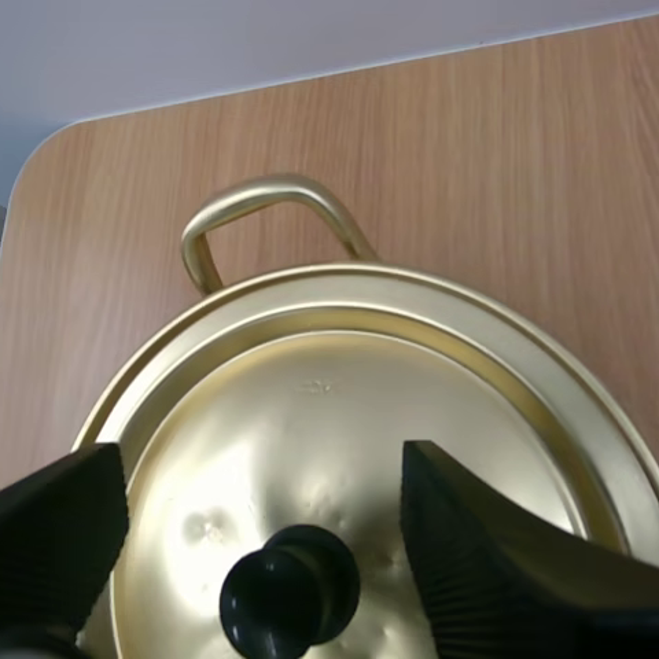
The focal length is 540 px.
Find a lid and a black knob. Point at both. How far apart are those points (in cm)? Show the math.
Lid: at (324, 398), depth: about 15.1 cm
Black knob: at (290, 597), depth: about 11.1 cm
Offset across the image: about 3.7 cm
Depth offset = 15.1 - 11.1 = 4.0 cm
Total distance = sqrt(offset across the image^2 + depth offset^2) = sqrt(3.7^2 + 4.0^2) = 5.4 cm
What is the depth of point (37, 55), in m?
0.255
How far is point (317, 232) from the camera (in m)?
0.242
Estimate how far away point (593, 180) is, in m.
0.206
